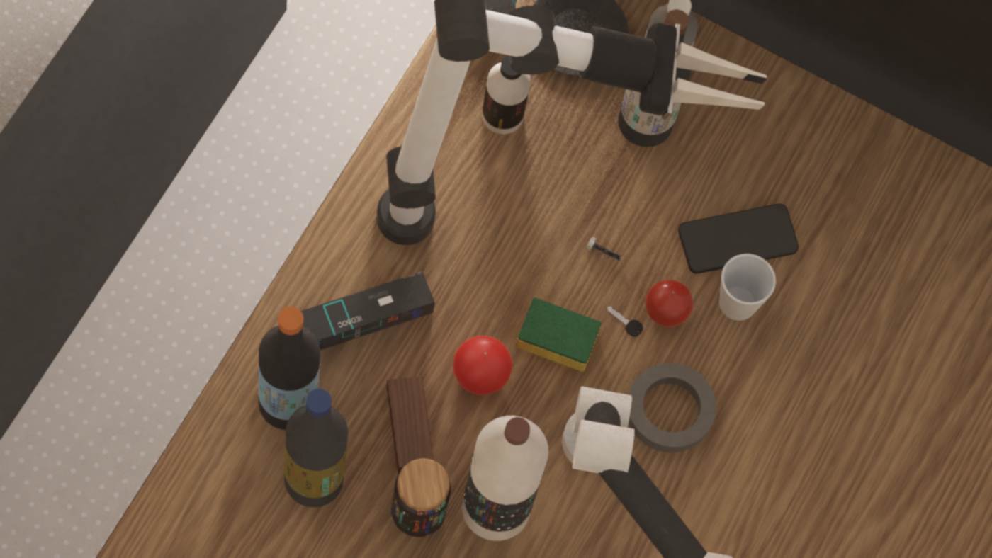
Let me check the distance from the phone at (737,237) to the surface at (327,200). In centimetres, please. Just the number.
55
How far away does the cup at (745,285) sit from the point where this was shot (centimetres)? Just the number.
363
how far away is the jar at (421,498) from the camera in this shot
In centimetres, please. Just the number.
337
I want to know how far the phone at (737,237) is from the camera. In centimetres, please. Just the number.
366
